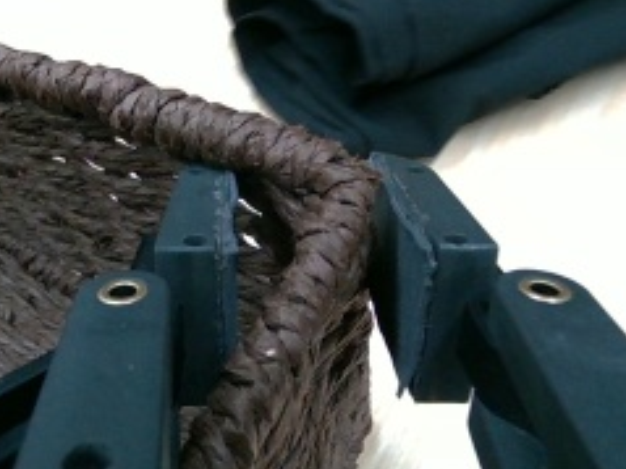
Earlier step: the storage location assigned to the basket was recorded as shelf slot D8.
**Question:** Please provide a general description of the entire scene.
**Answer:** The two jaws of a dark gripper are positioned on either side of the braided rim of a brown woven item that resembles a basket. A piece of dark fabric lies behind it, and the surface beneath is pale.

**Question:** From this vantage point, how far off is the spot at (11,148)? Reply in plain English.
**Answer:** Looks like 16.9cm.

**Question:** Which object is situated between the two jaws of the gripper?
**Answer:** The braided rim of the brown woven basket is situated between the two jaws of the gripper.

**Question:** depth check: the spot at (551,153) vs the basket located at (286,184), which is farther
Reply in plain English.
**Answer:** The spot at (551,153) is the farther one.

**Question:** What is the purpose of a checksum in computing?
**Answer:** A checksum is used to detect errors in data that has been stored or transmitted.

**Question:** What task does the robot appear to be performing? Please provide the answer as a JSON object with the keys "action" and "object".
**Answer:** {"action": "gripping the rim", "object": "brown woven basket"}

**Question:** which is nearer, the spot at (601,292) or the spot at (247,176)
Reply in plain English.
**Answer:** The spot at (247,176).

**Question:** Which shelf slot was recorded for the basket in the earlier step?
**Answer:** The shelf slot recorded for the basket was D8.

